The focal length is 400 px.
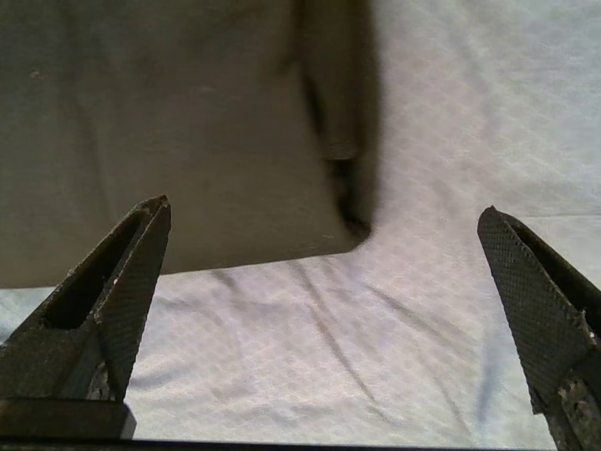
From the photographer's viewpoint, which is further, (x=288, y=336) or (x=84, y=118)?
(x=288, y=336)

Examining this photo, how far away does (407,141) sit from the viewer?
0.20 m

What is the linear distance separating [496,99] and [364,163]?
0.07 m

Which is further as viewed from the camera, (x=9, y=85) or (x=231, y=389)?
(x=231, y=389)

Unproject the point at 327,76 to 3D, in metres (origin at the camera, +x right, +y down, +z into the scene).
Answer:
(0.011, -0.064, 0.174)

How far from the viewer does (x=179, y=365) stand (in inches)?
11.25

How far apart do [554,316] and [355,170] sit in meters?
0.14

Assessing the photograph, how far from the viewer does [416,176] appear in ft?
0.67

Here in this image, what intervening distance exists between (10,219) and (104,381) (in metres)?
0.19

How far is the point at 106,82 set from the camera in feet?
0.61

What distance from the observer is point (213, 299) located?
0.26 metres

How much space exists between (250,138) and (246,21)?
46 mm

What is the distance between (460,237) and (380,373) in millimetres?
102

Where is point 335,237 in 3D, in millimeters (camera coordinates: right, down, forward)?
(16, 6, 186)

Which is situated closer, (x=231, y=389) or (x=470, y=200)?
(x=470, y=200)

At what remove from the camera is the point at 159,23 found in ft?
0.56

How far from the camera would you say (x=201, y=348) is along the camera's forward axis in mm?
275

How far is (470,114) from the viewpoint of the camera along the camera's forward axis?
191 mm

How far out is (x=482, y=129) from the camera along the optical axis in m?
0.19

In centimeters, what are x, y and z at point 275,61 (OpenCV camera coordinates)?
(-1.0, -6.7, 16.6)

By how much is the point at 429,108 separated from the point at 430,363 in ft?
0.49
